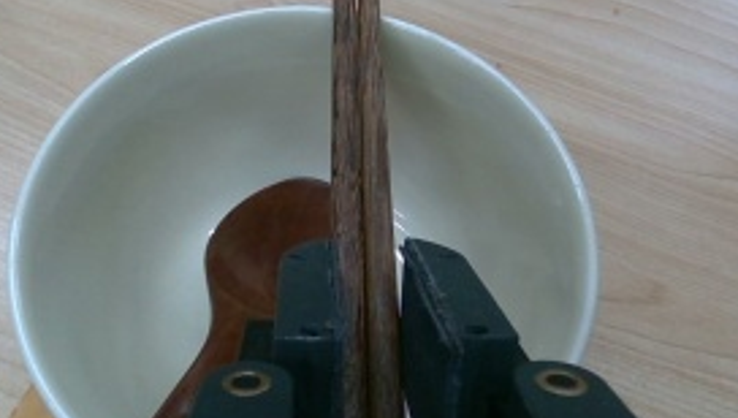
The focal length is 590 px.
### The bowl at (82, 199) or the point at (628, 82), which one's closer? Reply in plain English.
The nearer one is the bowl at (82, 199).

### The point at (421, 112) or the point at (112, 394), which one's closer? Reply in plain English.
The nearer one is the point at (112, 394).

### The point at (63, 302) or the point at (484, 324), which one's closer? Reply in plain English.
The nearer one is the point at (484, 324).

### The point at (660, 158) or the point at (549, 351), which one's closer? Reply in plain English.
The nearer one is the point at (549, 351).

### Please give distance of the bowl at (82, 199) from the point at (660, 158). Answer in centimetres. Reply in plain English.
Around 19.8 centimetres.

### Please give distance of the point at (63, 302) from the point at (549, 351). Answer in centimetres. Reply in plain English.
Approximately 10.1 centimetres.

